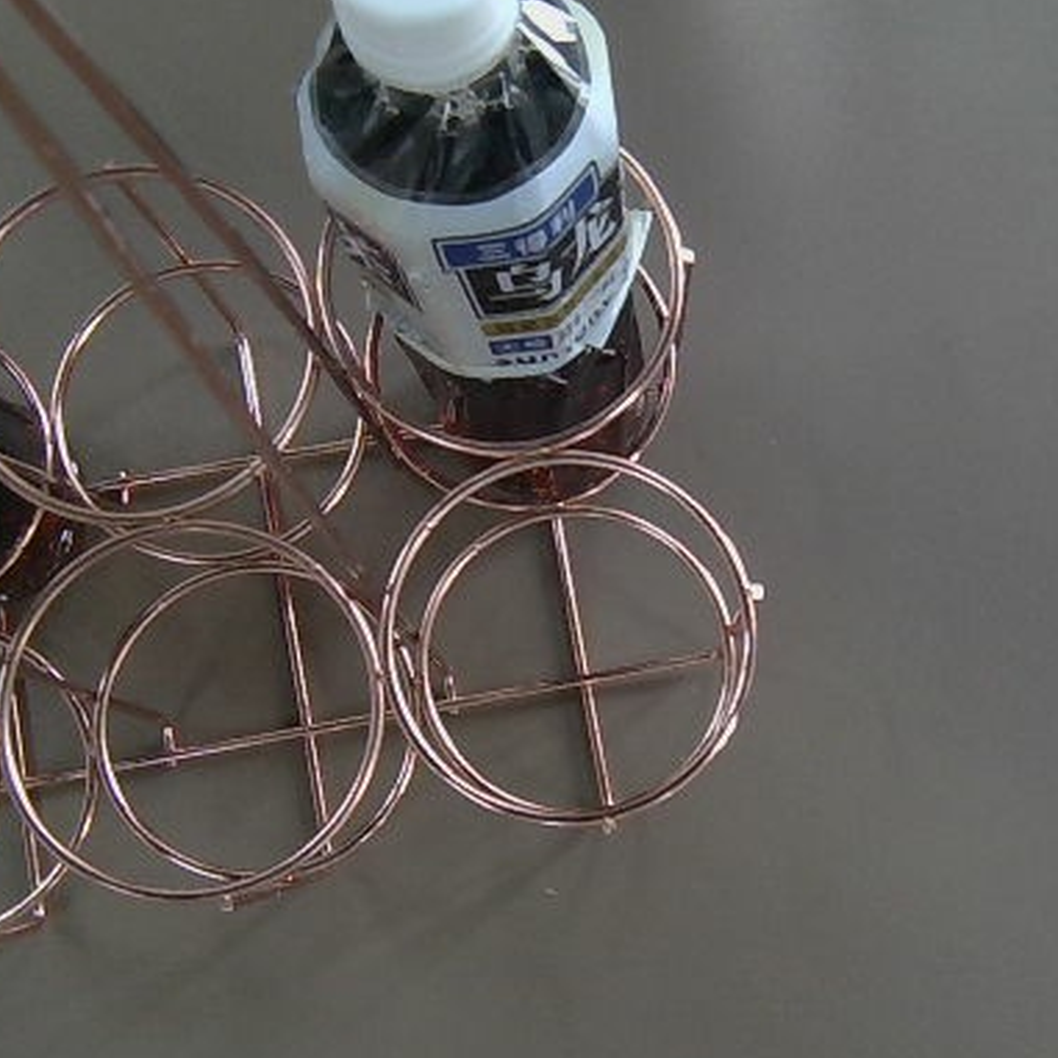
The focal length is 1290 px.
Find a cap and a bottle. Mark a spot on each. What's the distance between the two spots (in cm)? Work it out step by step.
Cap: at (426, 34), depth: about 21.3 cm
Bottle: at (456, 95), depth: about 22.9 cm
Difference across the image: about 0.4 cm
Depth difference = 22.9 - 21.3 = 1.6 cm
Straight-line distance = sqrt(difference across the image^2 + depth difference^2) = sqrt(0.4^2 + 1.6^2) = 1.6 cm
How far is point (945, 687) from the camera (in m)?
0.415
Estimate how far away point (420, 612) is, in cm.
41.0
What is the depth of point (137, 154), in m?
0.420
